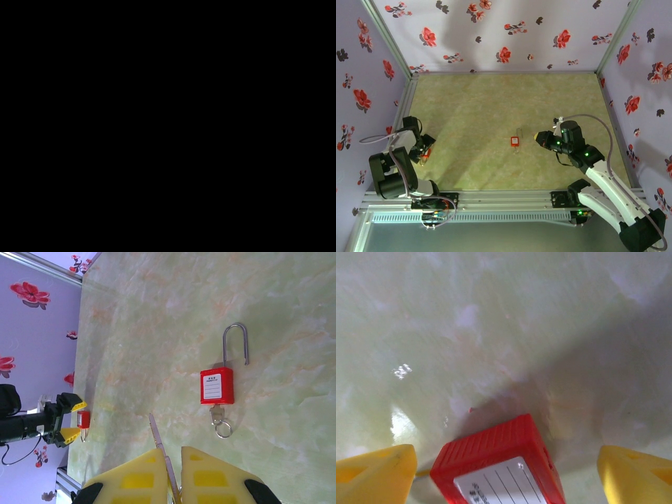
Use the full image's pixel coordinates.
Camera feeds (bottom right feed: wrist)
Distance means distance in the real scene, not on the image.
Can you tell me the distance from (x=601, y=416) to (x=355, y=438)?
11.7 cm

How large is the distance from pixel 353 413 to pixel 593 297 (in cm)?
11.6

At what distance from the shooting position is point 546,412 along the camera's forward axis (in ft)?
0.318

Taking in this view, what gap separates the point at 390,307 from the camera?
0.266 ft

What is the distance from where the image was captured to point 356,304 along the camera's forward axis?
0.263 feet

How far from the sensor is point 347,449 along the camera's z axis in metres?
0.097

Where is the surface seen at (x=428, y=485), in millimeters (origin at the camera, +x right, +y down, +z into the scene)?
(-38, 55, 104)

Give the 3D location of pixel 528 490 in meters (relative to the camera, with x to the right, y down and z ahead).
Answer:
(0.010, 0.045, 0.083)

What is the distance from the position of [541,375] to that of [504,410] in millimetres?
24

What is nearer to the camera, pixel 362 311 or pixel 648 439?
pixel 362 311

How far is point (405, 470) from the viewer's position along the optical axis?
8.2 centimetres

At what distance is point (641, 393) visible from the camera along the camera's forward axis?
9.7 centimetres

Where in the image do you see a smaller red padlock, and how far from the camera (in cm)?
(499, 462), 7.8 cm

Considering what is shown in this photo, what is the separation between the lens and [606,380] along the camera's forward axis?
0.310ft

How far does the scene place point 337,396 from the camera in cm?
9.0

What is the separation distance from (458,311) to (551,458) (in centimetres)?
8.0

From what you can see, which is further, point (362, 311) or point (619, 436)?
point (619, 436)
